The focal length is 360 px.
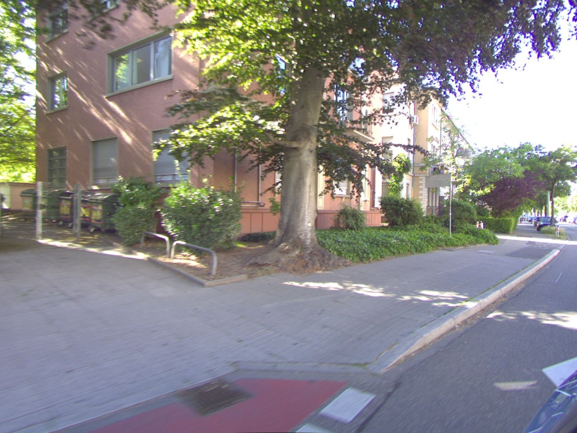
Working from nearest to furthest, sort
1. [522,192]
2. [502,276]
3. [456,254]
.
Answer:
[502,276] → [456,254] → [522,192]

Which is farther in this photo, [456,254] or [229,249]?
[456,254]

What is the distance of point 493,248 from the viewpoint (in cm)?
1486

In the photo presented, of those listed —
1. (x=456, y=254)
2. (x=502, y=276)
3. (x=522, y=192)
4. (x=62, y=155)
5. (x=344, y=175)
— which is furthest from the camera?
(x=522, y=192)

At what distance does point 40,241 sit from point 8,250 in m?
1.41

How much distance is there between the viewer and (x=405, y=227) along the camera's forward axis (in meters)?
16.6

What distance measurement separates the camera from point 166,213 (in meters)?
8.02

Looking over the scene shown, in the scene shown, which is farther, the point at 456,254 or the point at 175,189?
the point at 456,254

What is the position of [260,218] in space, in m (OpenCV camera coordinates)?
(-1.03, 0.07, 13.20)

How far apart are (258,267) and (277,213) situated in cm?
195

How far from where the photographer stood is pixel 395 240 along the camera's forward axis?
38.5ft

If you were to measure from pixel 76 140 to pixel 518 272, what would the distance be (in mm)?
17064

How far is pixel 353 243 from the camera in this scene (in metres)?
10.4

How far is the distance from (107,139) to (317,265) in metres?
11.0

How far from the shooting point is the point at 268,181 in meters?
13.7

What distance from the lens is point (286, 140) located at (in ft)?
27.4

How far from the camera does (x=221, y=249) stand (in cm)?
879

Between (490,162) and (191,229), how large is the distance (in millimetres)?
28293

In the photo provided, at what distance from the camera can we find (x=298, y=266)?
8242 mm

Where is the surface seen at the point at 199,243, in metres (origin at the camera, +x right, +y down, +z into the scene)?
(-2.00, 0.58, 7.98)

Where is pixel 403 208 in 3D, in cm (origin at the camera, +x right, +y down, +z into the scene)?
(539, -34, 1699)

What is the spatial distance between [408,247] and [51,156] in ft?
54.6
